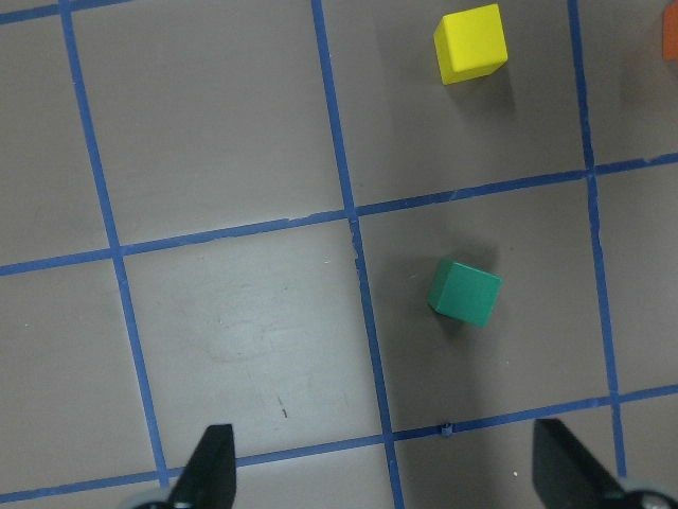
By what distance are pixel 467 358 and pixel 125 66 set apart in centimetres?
44.5

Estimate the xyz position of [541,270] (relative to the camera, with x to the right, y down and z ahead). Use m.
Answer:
(0.202, 0.015, 0.497)

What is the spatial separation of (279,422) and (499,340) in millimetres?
242

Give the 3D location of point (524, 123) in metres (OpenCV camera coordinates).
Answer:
(0.180, -0.130, 0.482)

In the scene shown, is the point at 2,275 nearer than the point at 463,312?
No

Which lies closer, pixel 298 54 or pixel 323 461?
pixel 298 54

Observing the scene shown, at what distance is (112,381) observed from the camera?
50.3cm

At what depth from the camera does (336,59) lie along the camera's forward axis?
47.4 centimetres

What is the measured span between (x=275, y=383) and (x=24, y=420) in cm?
26.3

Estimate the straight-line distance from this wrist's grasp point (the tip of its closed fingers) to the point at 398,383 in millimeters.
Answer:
358

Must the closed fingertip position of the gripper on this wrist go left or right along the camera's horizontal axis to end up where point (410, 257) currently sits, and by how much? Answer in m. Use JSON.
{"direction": "right", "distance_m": 0.057}

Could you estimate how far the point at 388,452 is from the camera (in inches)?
20.25

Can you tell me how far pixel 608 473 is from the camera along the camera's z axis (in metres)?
0.114

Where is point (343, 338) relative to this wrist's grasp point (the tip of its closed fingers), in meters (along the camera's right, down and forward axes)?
(-0.010, 0.027, 0.341)

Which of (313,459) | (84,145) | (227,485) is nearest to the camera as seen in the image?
(227,485)

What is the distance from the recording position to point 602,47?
0.476 m

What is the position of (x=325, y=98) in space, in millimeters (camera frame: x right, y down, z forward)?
(-16, -154, 477)

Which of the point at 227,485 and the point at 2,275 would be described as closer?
the point at 227,485

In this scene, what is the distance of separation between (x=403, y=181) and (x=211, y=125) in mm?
195

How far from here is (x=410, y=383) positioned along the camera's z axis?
50.7 cm

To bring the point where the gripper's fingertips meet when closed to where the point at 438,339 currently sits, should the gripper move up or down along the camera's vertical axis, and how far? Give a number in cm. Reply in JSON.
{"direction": "down", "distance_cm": 2.8}

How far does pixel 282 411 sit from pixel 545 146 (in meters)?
0.376

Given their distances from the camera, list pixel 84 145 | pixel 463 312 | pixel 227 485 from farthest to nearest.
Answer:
pixel 84 145
pixel 463 312
pixel 227 485

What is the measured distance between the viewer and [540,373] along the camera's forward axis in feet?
1.668

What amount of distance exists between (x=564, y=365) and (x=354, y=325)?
0.726ft

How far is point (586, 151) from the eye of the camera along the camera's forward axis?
0.486m

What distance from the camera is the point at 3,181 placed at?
48.1cm
